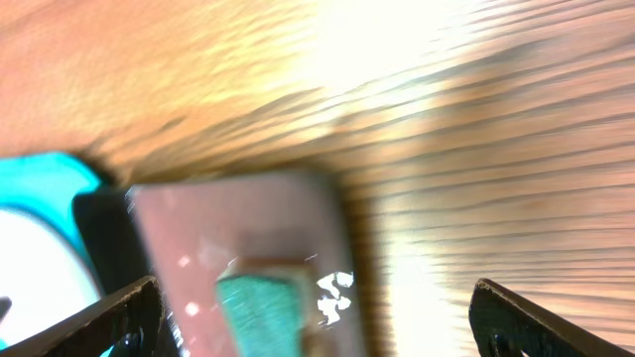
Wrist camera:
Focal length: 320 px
1. Given the surface at (497, 216) and the surface at (127, 204), return the one closer to the camera.
the surface at (497, 216)
2. Say the depth of the surface at (371, 179).
approximately 0.176 m
3. Tell me how far into the scene the surface at (394, 224) sits, measured from the camera.
approximately 0.180 m
4. Distance of the surface at (111, 25) from the lens?
approximately 0.205 m
5. Calculate the distance from the surface at (300, 259) to the surface at (232, 89).
approximately 0.112 m
6. Compute the depth of the surface at (300, 259) in camera coordinates.
approximately 0.205 m
7. the depth at the surface at (232, 89)?
approximately 0.189 m
